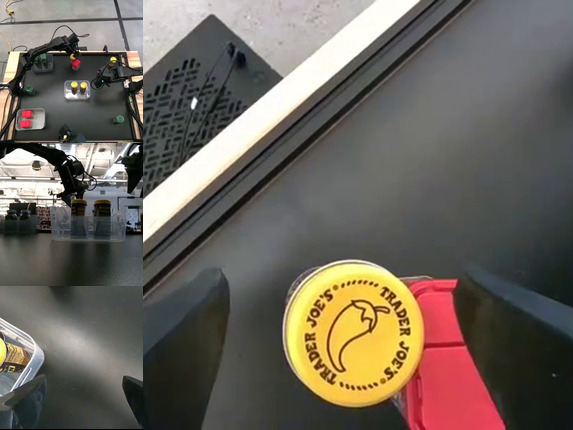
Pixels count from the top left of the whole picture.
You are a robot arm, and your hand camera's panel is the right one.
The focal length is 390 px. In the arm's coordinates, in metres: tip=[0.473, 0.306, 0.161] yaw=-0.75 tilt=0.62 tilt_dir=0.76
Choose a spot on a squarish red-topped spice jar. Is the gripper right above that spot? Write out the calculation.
Squarish red-topped spice jar: at (442, 354)
Where the gripper would land: (332, 292)
Offset right in the picture ≈ 0.048 m
Offset up in the picture ≈ -0.022 m
Picture right, in the arm's axes = (cos(yaw), sin(yaw)) = (cos(-0.75), sin(-0.75)) = (0.732, -0.682)
Picture up, in the arm's axes = (-sin(yaw), cos(yaw)) = (0.682, 0.732)
Move = offset right × picture right + offset up × picture up = 0.048 × (0.732, -0.682) + (-0.022) × (0.682, 0.732) = (0.020, -0.049) m
New position = tip + move = (0.473, 0.306) + (0.020, -0.049) = (0.493, 0.257) m
Distance to move = √(0.020² + (-0.049)²) = 0.053 m
Lined up (within 0.02 m)? 0.053 ≥ 0.02, so no
